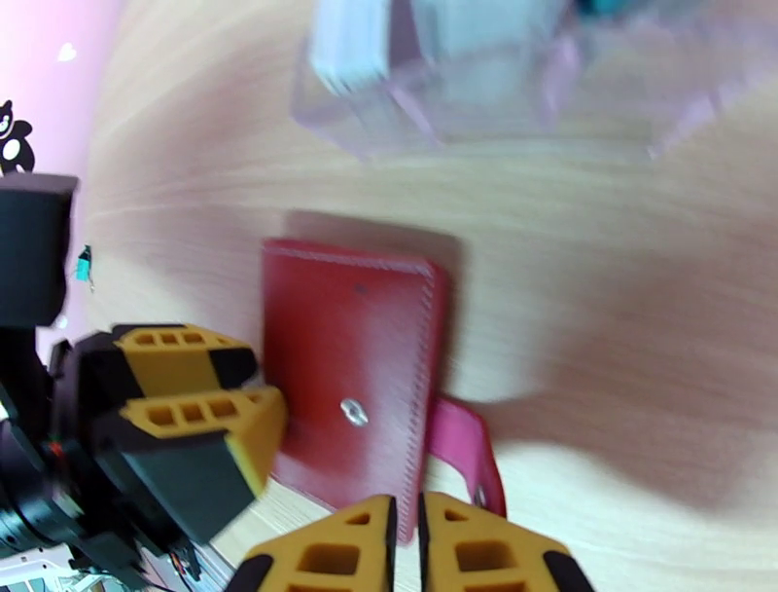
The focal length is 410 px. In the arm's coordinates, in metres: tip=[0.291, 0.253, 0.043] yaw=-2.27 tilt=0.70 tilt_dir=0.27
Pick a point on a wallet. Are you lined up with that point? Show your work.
Wallet: at (355, 319)
Spot straight below the gripper: (466, 462)
Gap right in the picture ≈ -0.038 m
Gap up in the picture ≈ 0.040 m
Picture right, in the arm's axes = (cos(yaw), sin(yaw)) = (cos(-2.27), sin(-2.27)) = (-0.644, -0.765)
Picture up, in the arm's axes = (-sin(yaw), cos(yaw)) = (0.765, -0.644)
Move = gap right * picture right + gap up * picture up = -0.038 * (-0.644, -0.765) + 0.040 * (0.765, -0.644) = (0.055, 0.003) m
Target = tip + move = (0.291, 0.253) + (0.055, 0.003) = (0.346, 0.256) m
Length of the move = sqrt(0.055^2 + 0.003^2) = 0.055 m
Lined up (within 0.02 m)? 0.055 >= 0.02, so no
